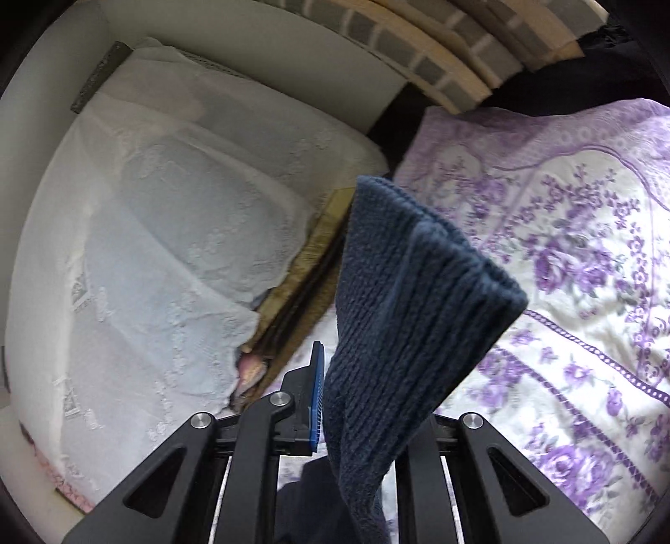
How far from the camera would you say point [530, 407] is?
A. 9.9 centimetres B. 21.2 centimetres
A
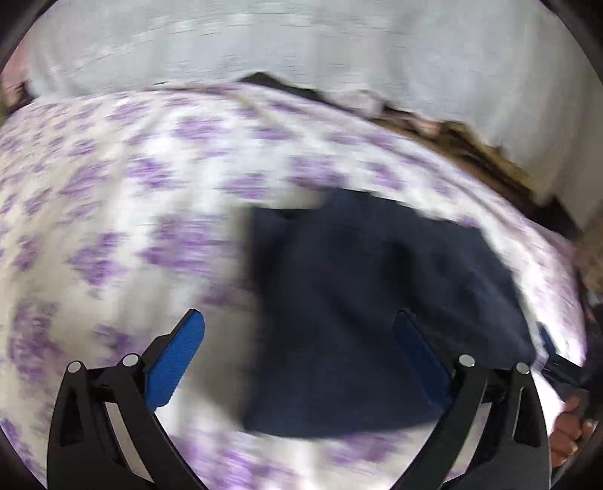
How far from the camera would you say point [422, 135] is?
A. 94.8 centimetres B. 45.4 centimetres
B
